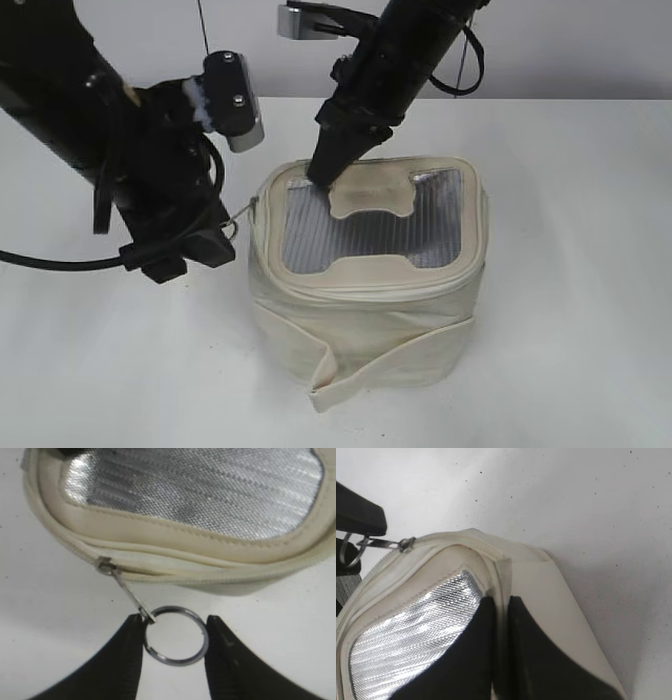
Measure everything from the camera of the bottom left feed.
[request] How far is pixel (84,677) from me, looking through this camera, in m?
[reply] 0.071 m.
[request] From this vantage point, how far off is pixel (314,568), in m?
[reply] 0.228 m.
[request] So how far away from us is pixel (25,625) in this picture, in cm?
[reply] 25.4 cm.
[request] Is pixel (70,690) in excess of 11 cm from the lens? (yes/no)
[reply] No.
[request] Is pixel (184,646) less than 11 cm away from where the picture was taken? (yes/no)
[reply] No.
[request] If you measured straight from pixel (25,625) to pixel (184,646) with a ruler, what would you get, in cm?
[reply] 15.5 cm.
